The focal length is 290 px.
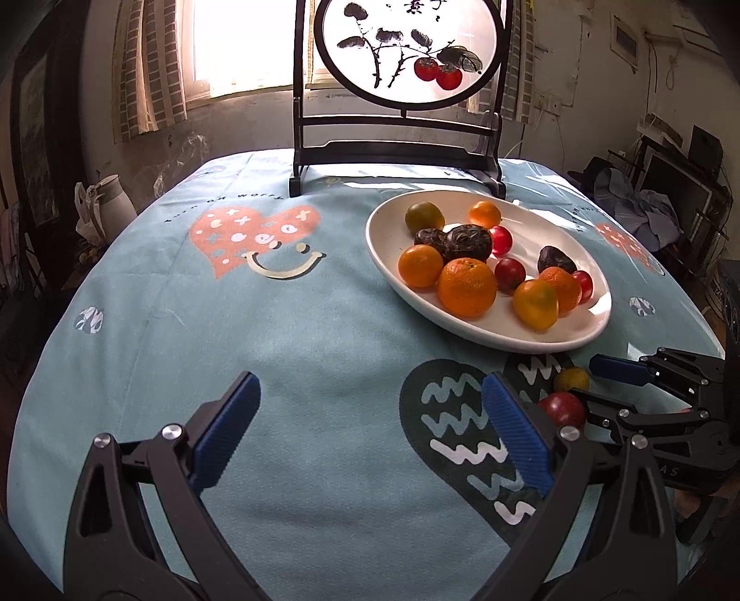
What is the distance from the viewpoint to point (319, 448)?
14.1 centimetres

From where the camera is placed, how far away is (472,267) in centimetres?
19.7

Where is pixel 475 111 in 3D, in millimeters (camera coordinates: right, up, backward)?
(341, 589, -740)

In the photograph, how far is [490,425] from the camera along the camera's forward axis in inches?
6.07

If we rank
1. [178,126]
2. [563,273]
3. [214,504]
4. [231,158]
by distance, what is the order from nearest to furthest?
1. [214,504]
2. [563,273]
3. [231,158]
4. [178,126]

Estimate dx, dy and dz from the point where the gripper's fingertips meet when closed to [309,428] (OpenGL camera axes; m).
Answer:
(-0.035, -0.044, -0.020)

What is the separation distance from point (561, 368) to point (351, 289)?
7.37 inches

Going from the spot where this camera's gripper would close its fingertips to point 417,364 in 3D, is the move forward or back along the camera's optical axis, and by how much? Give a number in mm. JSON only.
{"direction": "forward", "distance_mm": 54}

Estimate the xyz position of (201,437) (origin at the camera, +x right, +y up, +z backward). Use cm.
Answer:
(-5.0, -4.3, -6.5)

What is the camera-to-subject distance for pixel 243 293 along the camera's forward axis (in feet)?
0.731

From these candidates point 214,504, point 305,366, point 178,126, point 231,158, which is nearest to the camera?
point 214,504

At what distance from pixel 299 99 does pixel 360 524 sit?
484 mm

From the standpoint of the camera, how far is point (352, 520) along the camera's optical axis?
0.364ft

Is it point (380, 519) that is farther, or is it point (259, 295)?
point (259, 295)

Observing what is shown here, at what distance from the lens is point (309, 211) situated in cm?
33.0

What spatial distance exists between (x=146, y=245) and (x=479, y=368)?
0.363 meters

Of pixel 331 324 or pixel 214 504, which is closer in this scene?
pixel 214 504

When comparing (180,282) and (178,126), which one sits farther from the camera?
(178,126)

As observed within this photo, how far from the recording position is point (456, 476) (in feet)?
0.428

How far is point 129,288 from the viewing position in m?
0.205

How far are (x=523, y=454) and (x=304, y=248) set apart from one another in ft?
0.844

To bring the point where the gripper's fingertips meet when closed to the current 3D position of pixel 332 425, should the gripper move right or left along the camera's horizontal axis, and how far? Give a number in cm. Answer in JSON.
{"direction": "left", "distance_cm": 2.2}

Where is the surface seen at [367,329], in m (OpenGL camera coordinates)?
(-0.002, -0.027, -0.206)

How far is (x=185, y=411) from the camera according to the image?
143mm

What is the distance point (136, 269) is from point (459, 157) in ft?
1.691

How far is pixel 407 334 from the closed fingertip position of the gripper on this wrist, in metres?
0.077

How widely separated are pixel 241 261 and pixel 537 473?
0.892 ft
